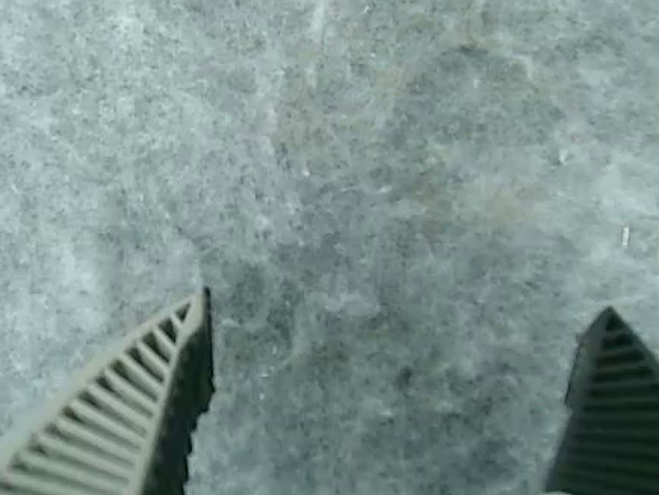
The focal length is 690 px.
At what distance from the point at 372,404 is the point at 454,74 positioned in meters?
0.069

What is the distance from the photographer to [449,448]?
0.136 meters

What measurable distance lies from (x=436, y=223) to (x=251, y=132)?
0.137 ft

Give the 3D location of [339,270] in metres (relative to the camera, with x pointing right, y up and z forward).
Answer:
(0.002, -0.005, 0.138)

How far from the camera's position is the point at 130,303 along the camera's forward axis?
0.438ft

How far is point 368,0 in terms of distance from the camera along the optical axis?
0.471 feet

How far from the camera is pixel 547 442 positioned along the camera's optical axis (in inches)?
5.47

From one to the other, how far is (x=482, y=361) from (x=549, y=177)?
40mm

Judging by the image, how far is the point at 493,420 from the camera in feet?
0.449

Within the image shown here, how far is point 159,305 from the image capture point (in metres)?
0.134

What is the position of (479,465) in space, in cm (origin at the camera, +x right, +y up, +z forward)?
(2.9, -4.2, 13.6)

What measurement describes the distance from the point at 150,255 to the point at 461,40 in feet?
0.256

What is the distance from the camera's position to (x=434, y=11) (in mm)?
143

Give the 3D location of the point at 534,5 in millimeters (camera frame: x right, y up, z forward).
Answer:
(43, 51, 147)

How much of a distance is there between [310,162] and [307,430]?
53mm

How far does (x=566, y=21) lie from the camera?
5.78 inches

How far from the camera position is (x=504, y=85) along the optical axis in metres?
0.144

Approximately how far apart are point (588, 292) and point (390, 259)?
0.040 meters
